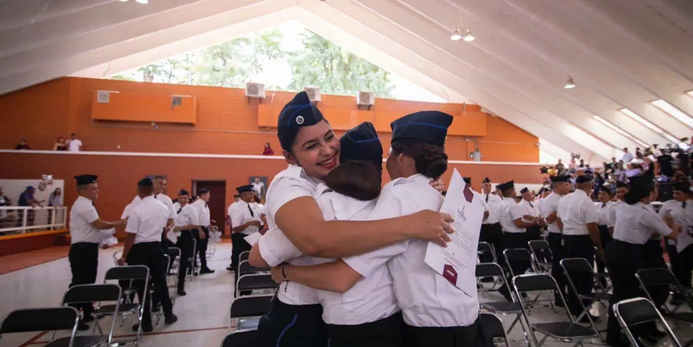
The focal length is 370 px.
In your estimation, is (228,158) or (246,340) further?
(228,158)

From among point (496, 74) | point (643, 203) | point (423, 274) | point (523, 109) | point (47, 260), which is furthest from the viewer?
point (523, 109)

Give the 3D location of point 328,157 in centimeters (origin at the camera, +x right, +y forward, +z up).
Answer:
(-6, 130, 6)

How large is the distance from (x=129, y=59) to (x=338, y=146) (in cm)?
1724

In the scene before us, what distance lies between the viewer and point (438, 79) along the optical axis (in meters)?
16.6

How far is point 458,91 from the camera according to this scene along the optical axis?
16938mm

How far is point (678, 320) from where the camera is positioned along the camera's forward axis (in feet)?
11.1

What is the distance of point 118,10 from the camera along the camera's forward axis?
9.85 meters

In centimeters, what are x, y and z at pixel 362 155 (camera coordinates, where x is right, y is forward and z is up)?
(6, 131, 6)

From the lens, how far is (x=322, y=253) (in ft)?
3.45

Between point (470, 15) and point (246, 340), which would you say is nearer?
point (246, 340)

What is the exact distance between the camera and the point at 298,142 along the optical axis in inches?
51.8

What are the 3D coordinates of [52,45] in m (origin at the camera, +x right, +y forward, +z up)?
(-8.74, 11.13, 3.80)

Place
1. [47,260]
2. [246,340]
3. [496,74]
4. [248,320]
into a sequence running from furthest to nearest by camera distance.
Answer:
[496,74] > [47,260] > [248,320] > [246,340]

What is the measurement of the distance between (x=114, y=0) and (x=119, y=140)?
6963mm

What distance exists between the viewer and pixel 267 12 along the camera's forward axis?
1551 centimetres

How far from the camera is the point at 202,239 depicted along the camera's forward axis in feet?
26.2

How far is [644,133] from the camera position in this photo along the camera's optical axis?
548 inches

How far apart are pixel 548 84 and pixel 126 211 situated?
12.5m

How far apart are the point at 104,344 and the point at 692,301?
605cm

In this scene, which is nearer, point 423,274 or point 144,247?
point 423,274

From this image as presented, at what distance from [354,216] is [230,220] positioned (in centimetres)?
703

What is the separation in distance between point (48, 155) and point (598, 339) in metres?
16.8
